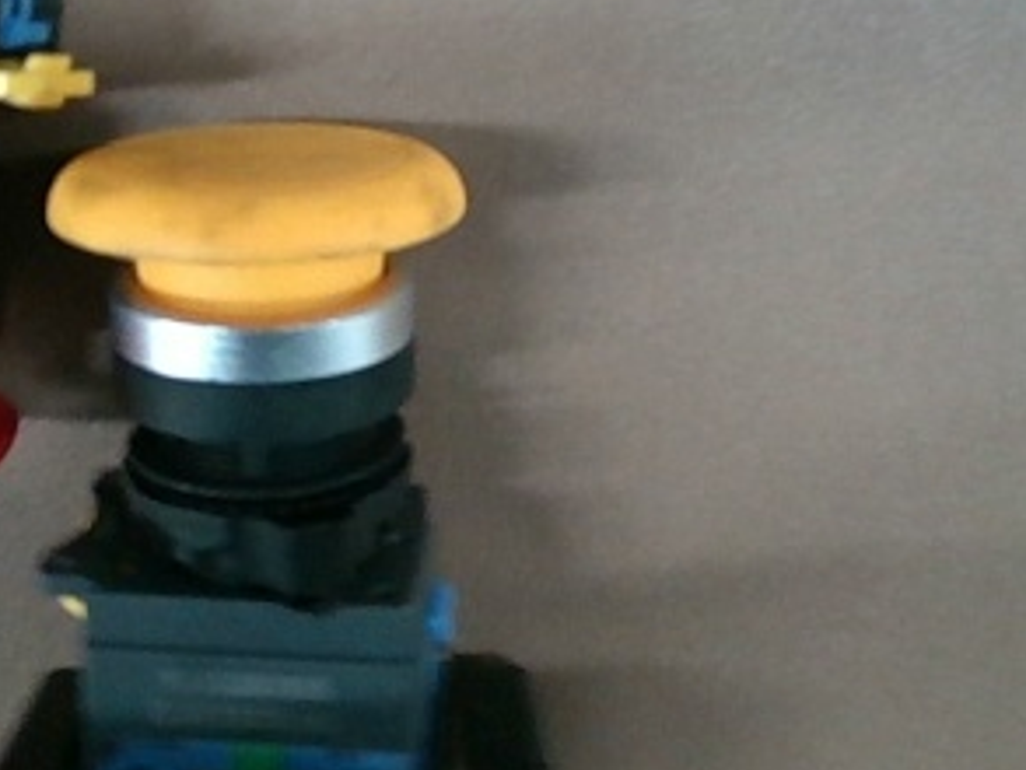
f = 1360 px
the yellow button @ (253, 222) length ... 0.037 metres.
